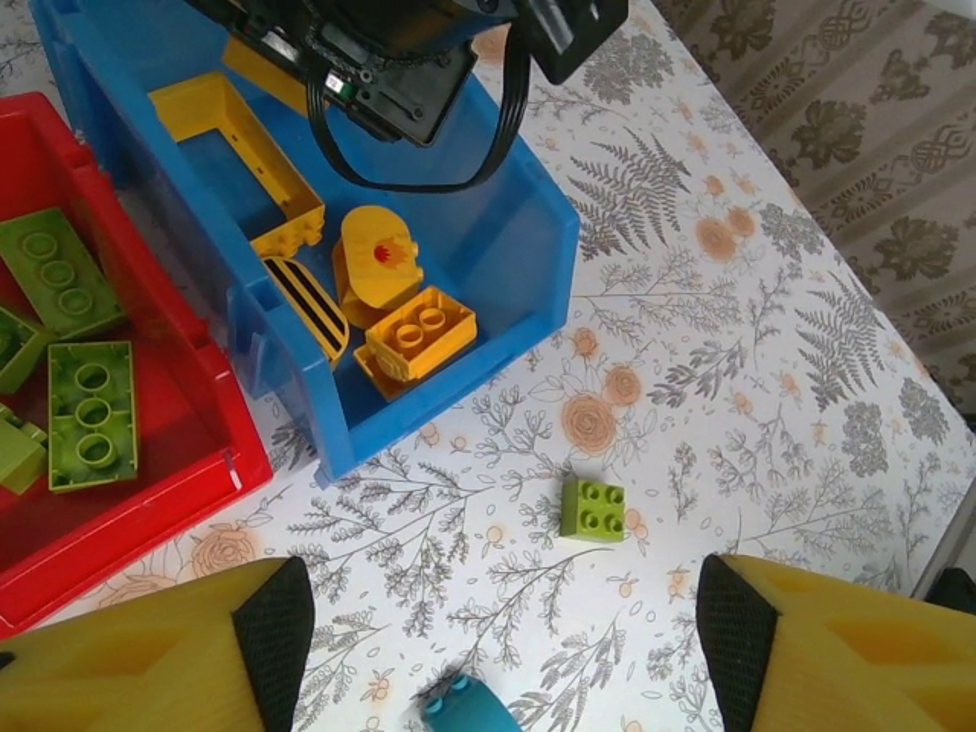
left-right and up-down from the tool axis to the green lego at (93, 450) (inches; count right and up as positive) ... (-7, -3)
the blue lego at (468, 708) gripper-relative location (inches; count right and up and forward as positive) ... (-1, -8, 4)
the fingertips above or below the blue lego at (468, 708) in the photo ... above
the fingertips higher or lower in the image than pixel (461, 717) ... higher
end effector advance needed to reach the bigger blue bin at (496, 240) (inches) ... 10
